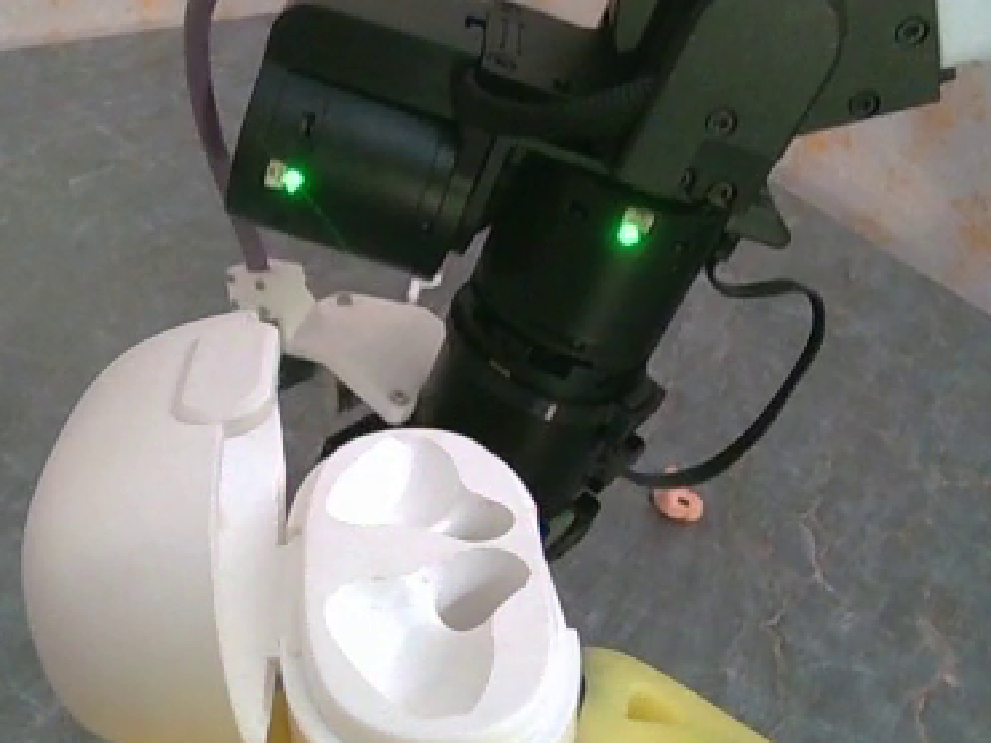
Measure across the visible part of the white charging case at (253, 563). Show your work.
Real size: about 3.9 cm
Endpoints: (50, 462), (573, 724)
Apparent size = sqrt((573 - 50)^2 + (724 - 462)^2) = 585 px
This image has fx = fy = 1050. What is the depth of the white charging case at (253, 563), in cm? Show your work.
Depth = focal length * real size / apparent size = 1050 * 3.9 / 585 = 7.0 cm
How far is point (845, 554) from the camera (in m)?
0.49
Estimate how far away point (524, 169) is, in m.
0.27
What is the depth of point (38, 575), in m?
0.07
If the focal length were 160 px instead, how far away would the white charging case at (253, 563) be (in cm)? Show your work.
Depth = focal length * real size / apparent size = 160 * 3.9 / 585 = 1.1 cm
